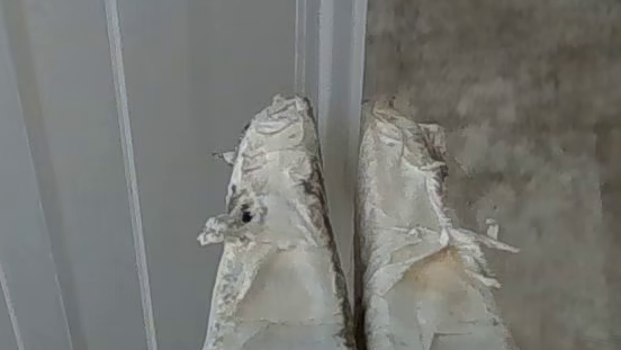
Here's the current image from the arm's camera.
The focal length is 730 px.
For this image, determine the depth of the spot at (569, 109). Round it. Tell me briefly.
The distance from the camera to the spot at (569, 109) is 0.65 metres.
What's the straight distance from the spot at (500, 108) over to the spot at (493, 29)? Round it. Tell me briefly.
Taking depth into account, the spot at (500, 108) and the spot at (493, 29) are 0.07 metres apart.
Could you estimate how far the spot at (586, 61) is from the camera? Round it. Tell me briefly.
Seen from the camera, the spot at (586, 61) lies at a depth of 0.66 metres.
